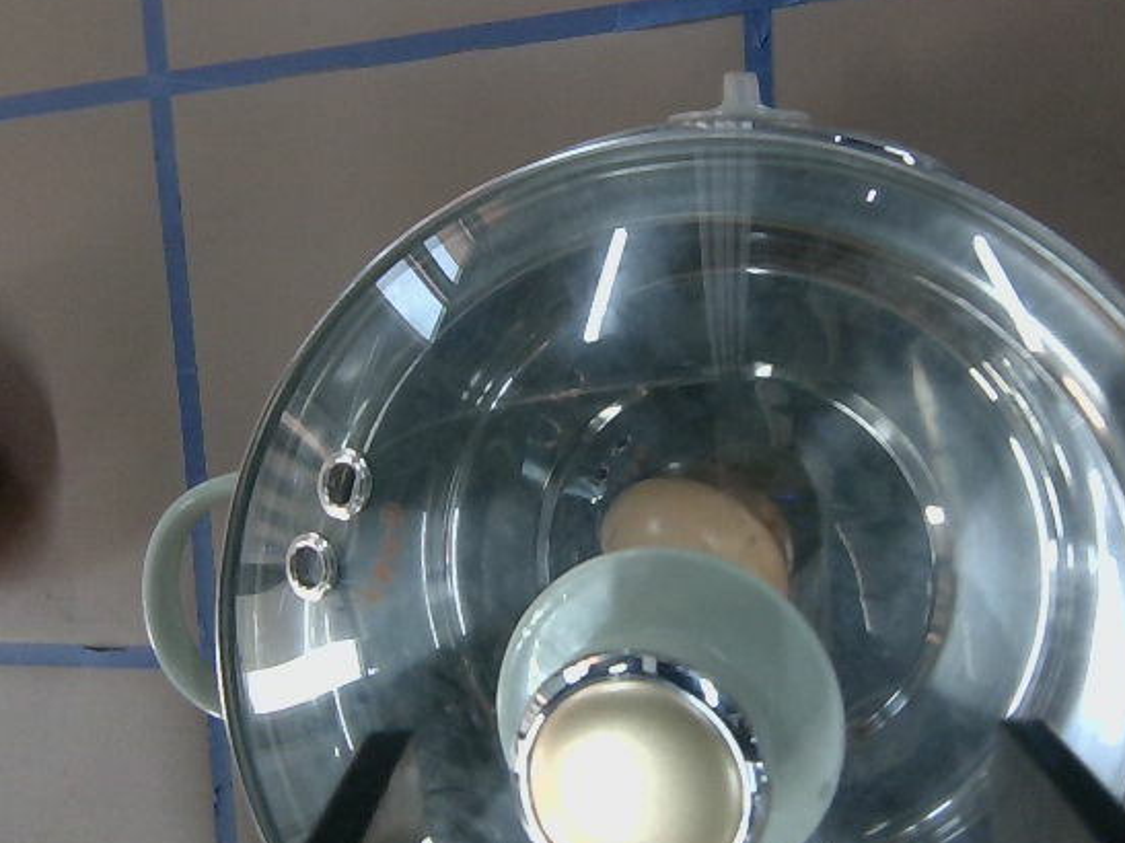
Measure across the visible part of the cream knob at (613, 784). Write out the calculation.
True span ≈ 3.9 cm
Edges: (525, 784), (755, 784)
Span in pixels = 755 - 525 = 230 px
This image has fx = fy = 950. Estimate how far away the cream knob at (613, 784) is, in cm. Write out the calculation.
Distance from the camera = focal length · true span / span in pixels = 950 · 3.9 / 230 = 16.1 cm
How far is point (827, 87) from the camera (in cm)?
33.0
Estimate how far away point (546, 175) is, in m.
0.22
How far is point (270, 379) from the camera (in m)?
0.39
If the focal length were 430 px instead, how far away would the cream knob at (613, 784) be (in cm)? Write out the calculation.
Distance from the camera = focal length · true span / span in pixels = 430 · 3.9 / 230 = 7.3 cm
